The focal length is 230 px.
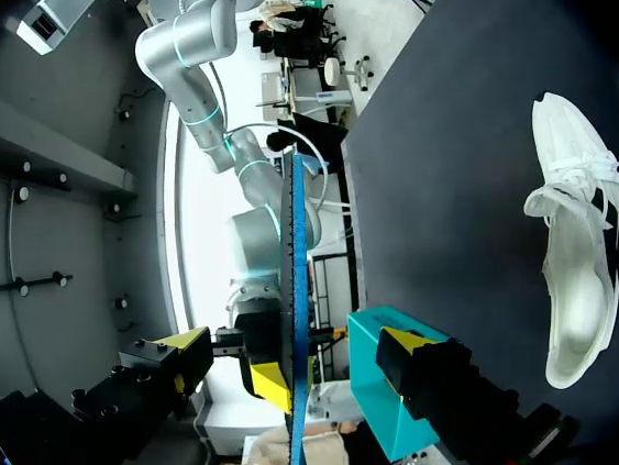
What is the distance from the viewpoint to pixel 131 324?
2.39 m

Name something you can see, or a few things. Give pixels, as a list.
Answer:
- insole (298, 261)

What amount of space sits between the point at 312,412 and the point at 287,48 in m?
4.93

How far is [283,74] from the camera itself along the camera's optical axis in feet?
10.24

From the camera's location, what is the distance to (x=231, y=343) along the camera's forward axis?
0.20m

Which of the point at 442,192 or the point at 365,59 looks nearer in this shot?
the point at 442,192

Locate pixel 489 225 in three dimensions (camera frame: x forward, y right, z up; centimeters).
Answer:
(29.1, 29.0, 1.4)

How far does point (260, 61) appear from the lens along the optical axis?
3255mm

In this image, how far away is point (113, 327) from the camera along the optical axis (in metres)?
1.99

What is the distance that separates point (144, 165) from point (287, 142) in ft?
7.81

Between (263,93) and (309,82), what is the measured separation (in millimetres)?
746

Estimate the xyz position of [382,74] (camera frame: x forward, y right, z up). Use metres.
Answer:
(1.781, 0.716, 1.524)

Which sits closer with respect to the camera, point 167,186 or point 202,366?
point 202,366

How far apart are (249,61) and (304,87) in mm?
1283

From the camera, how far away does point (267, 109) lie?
3050 millimetres

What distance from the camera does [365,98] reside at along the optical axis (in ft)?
7.48

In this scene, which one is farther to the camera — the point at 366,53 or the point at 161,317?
the point at 161,317

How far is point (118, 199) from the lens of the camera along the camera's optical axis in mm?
2423
